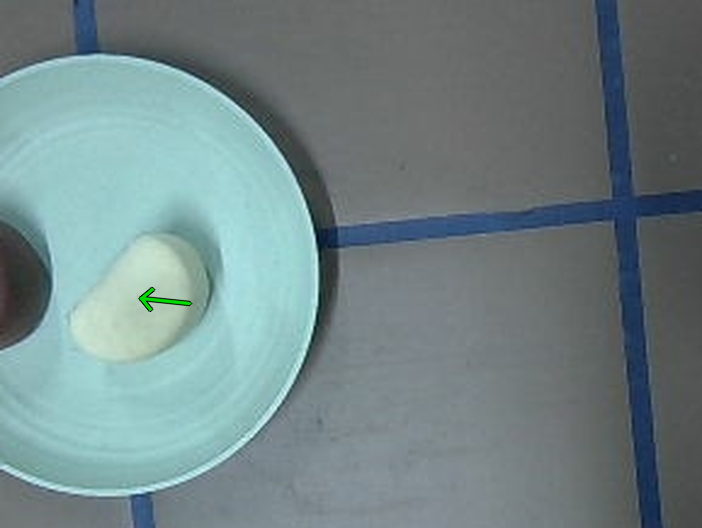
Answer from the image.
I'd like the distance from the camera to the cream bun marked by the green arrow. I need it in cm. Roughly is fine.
49cm
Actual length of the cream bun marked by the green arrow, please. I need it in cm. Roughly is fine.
6cm
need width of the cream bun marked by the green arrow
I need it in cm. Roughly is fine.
4cm
